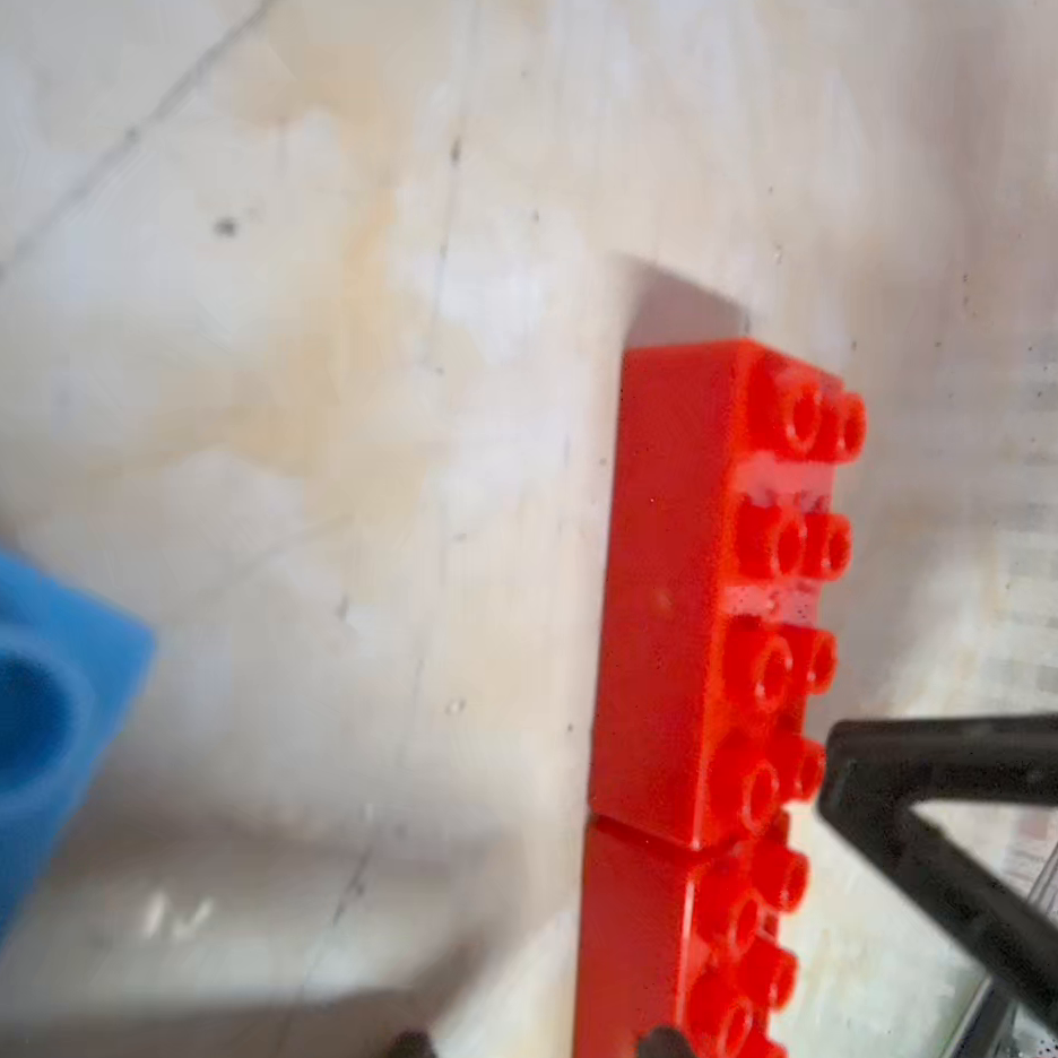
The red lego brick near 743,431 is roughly 3.1 cm across.
